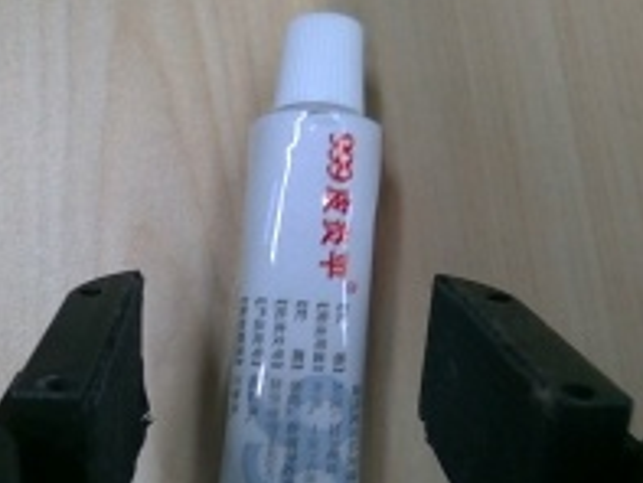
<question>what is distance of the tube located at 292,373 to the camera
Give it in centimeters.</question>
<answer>10.6</answer>
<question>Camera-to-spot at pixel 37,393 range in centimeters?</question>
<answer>6.5</answer>
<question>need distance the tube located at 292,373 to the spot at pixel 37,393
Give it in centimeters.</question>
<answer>4.8</answer>
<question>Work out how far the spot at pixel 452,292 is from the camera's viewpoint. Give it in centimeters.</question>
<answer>9.4</answer>
